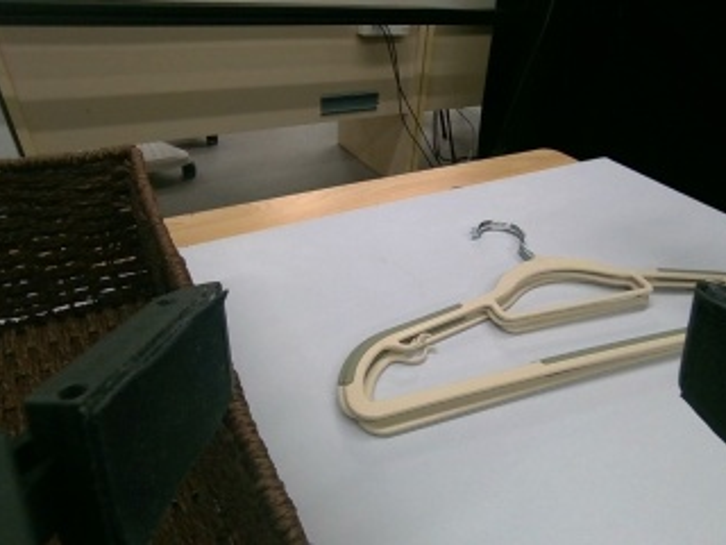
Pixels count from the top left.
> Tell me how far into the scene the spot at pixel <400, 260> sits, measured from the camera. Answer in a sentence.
The camera sees the spot at pixel <400, 260> at a depth of 18.0 in.
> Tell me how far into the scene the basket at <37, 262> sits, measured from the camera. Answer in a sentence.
The camera sees the basket at <37, 262> at a depth of 13.5 in.
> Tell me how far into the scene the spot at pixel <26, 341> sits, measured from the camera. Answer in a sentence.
The camera sees the spot at pixel <26, 341> at a depth of 13.5 in.
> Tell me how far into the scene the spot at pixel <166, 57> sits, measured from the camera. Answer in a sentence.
The camera sees the spot at pixel <166, 57> at a depth of 52.1 in.
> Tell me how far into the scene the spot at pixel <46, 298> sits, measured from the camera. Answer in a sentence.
The camera sees the spot at pixel <46, 298> at a depth of 14.0 in.
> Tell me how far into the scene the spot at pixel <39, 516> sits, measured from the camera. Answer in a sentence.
The camera sees the spot at pixel <39, 516> at a depth of 2.3 in.
